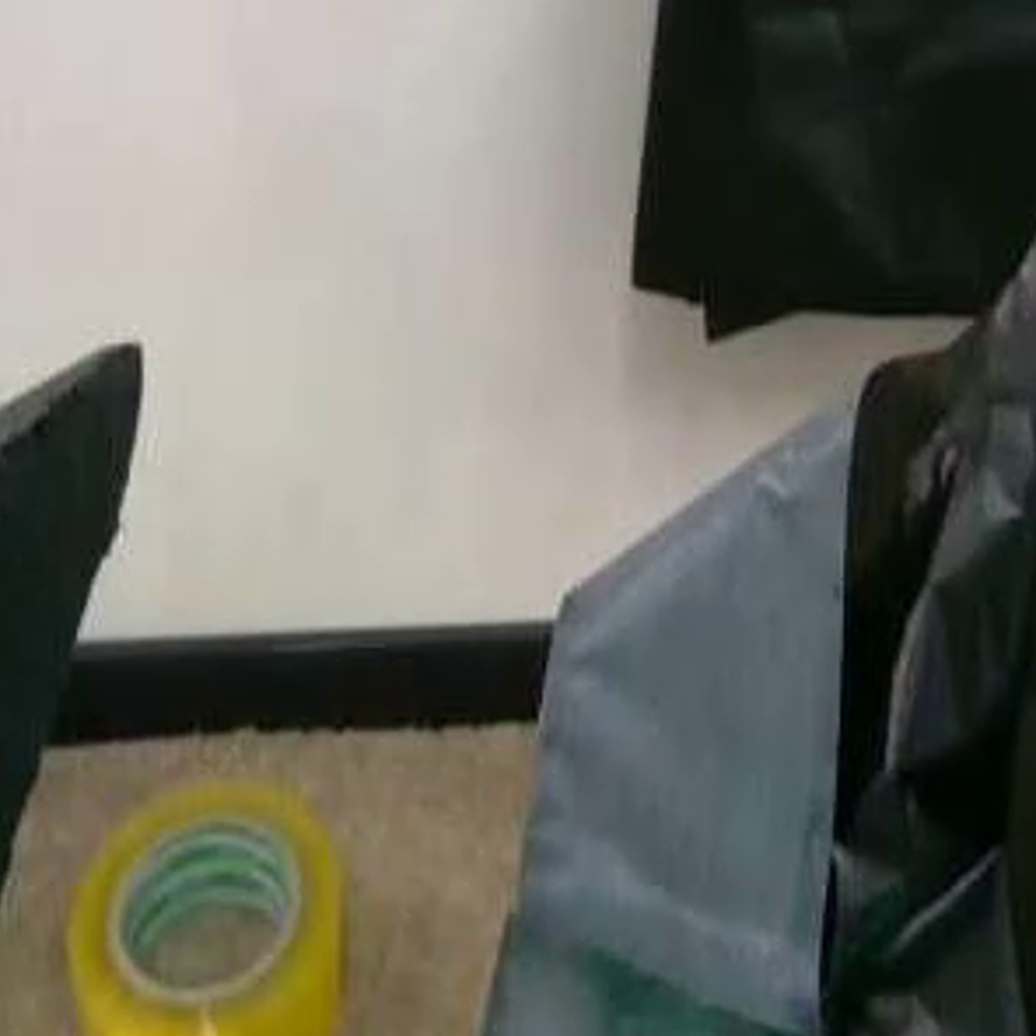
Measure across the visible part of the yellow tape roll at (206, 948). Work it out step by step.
Physical span ≈ 12.1 cm
Edges: (68, 948), (341, 948)
Span in pixels = 341 - 68 = 273 px
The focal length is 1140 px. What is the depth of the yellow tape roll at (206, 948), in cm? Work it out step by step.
Distance = focal length × physical span / span in pixels = 1140 × 12.1 / 273 = 50.5 cm
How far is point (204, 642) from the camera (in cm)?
64.2
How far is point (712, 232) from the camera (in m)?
0.523
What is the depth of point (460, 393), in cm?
60.2
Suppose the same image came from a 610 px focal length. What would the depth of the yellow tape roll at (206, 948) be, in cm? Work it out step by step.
Distance = focal length × physical span / span in pixels = 610 × 12.1 / 273 = 27.0 cm
